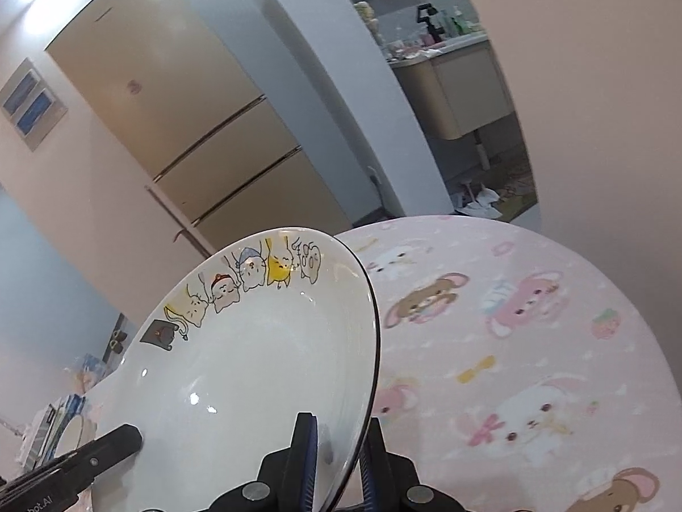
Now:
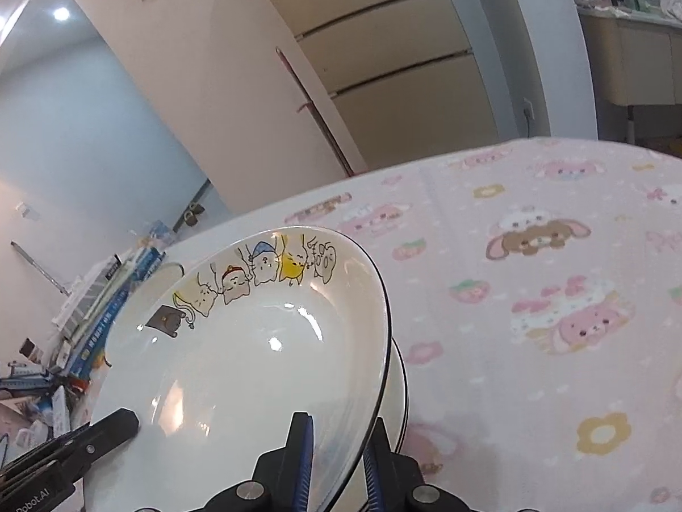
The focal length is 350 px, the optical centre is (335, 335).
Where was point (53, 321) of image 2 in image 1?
[17, 461]
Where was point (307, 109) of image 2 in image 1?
[182, 236]
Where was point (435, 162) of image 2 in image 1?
hidden
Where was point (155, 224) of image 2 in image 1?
[85, 358]
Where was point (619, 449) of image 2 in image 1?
hidden
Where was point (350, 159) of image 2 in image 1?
hidden
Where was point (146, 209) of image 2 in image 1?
[75, 345]
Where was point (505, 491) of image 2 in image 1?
hidden
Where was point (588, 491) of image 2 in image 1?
hidden
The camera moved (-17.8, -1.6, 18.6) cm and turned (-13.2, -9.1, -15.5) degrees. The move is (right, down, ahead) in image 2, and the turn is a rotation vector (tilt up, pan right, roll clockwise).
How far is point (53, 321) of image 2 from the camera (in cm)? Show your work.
In image 1: (17, 461)
Lens distortion: too large to triangulate
Depth by eye ≈ 54.7 cm
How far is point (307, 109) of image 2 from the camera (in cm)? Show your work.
In image 1: (182, 236)
Lens distortion: too large to triangulate
Depth by eye ≈ 122.6 cm
